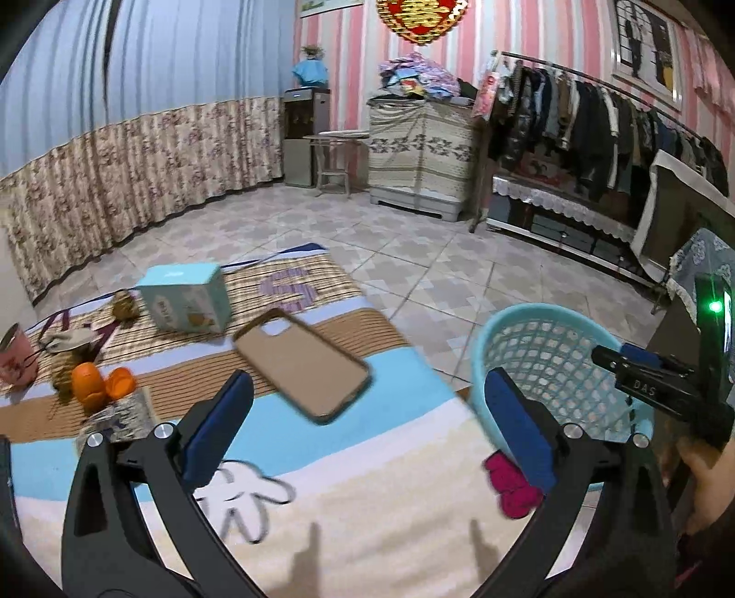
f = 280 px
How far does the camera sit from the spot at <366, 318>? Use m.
0.33m or so.
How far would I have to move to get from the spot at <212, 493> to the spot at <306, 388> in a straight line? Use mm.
Straight line: 127mm.
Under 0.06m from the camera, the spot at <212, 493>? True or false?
false
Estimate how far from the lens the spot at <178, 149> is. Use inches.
It's roughly 69in from the lens.
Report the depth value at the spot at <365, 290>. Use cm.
Somewhere near 123cm.
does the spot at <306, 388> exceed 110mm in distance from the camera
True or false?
true
